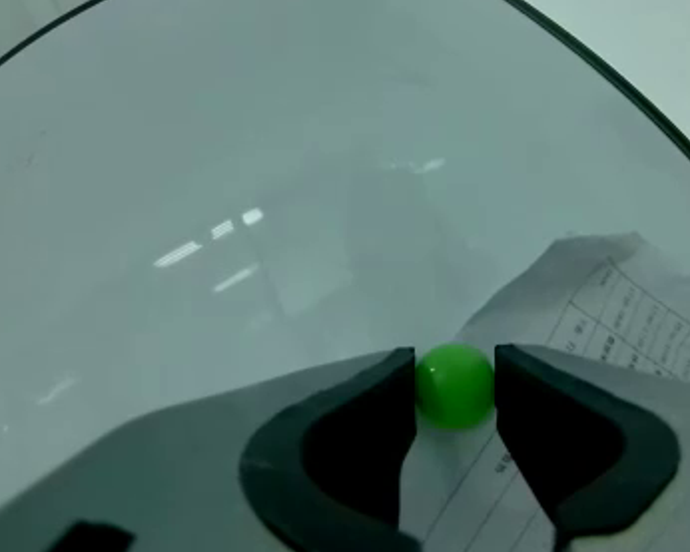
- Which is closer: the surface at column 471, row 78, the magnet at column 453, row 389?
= magnet at column 453, row 389
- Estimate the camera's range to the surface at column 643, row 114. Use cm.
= 13.2
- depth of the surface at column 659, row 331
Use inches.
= 3.7
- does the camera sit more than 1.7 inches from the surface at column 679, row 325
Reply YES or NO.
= YES
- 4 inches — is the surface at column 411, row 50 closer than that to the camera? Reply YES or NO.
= NO
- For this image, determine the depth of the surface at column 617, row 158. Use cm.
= 12.5
